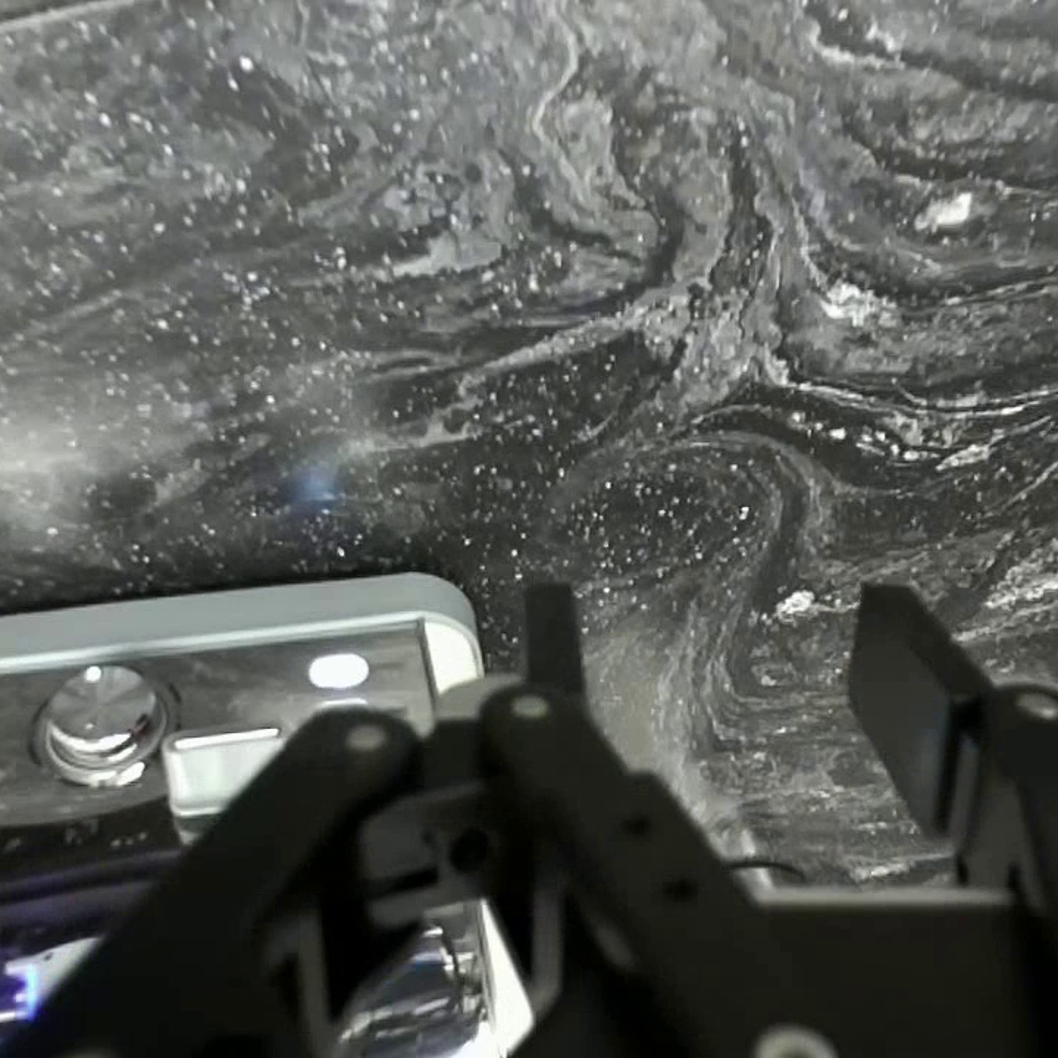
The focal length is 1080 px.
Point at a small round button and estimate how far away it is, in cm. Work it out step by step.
Pixel: (102, 717)
Endpoints: (70, 781), (130, 668)
Size in the image = sqrt((130 - 70)^2 + (781 - 668)^2) = 128 px
Actual size: about 3.3 cm
Distance = focal length * actual size / size in the image = 1080 * 3.3 / 128 = 27.8 cm
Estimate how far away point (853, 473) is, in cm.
36.9
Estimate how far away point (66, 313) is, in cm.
26.8
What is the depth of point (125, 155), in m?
0.246
